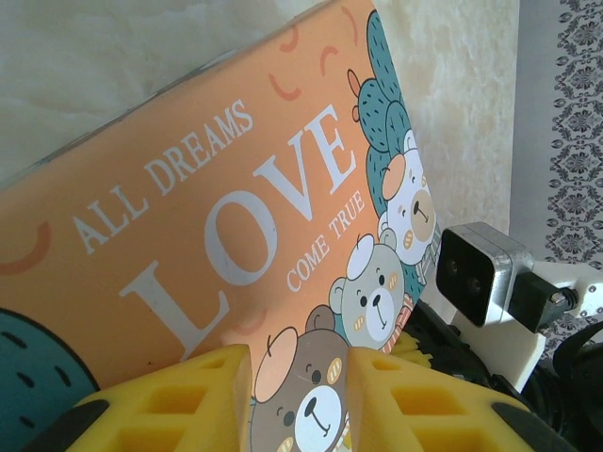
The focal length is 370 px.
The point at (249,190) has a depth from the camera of 0.097 metres.
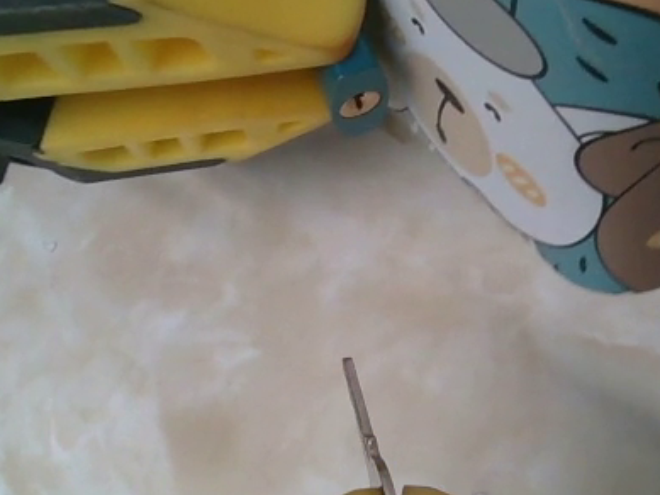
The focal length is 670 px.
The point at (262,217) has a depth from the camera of 0.207 metres.
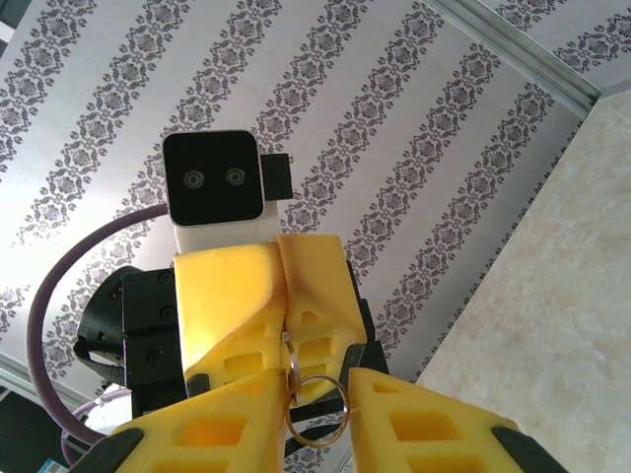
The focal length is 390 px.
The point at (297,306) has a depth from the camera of 0.091 metres.
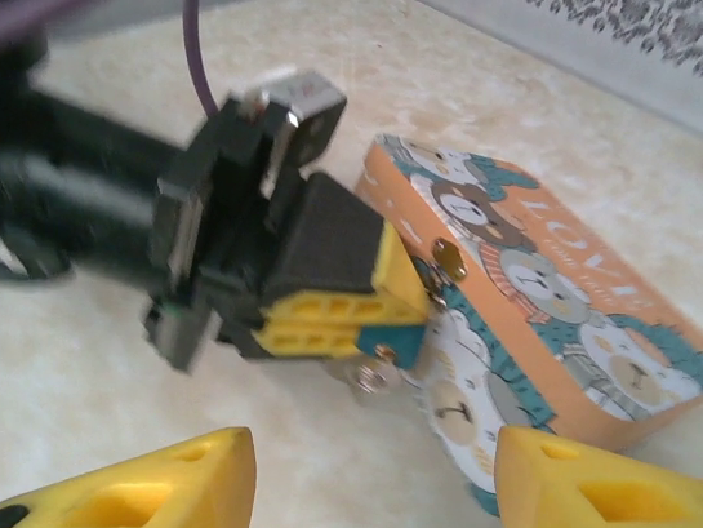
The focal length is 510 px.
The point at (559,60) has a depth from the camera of 0.601 metres.
